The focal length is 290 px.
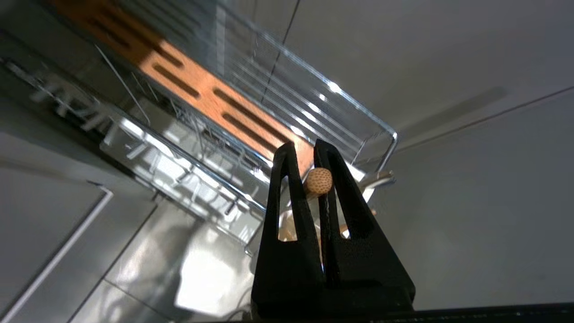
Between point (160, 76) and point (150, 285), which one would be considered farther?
point (150, 285)

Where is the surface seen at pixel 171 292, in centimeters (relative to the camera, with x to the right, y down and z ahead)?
(-32.2, 35.1, 81.5)

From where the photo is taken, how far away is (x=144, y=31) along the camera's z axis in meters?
0.35

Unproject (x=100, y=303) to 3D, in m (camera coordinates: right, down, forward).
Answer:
(-0.499, 0.366, 0.779)

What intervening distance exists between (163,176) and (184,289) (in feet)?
1.18

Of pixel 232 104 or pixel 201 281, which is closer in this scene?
pixel 232 104

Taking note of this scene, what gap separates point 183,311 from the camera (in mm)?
818

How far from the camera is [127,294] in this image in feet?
2.61

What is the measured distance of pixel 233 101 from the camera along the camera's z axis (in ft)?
1.12

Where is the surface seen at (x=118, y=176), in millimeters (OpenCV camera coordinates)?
(-272, 16, 471)

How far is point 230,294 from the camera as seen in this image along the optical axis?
84.0 centimetres

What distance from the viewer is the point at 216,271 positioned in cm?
83.8

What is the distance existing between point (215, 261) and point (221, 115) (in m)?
0.62

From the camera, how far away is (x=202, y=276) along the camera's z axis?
2.724 feet

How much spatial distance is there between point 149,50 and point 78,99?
0.415 feet

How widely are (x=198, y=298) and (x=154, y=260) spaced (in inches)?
6.47

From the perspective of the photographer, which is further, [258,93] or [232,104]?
[258,93]

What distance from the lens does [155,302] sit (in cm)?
80.7

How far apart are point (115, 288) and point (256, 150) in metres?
0.72

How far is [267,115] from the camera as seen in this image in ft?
1.12

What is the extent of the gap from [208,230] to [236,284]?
0.579 ft
